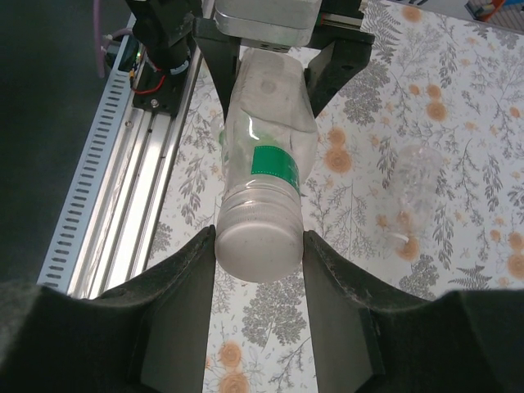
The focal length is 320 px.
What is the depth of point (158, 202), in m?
0.472
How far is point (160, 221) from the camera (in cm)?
46.5
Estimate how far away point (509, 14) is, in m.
0.700
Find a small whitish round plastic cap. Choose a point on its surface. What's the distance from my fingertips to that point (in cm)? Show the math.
Where the fingertips would meet: at (259, 236), depth ~ 14.9 cm
Small whitish round plastic cap: at (258, 256), depth ~ 14.1 cm
Forward = object depth - fingertip depth = 14.1 - 14.9 = -0.8 cm
Right of the fingertips ~ -0.1 cm
Down from the fingertips ~ 0.8 cm
Total distance = sqrt(forward**2 + right**2 + down**2) = sqrt((-0.8)**2 + (-0.1)**2 + 0.8**2) = 1.1 cm
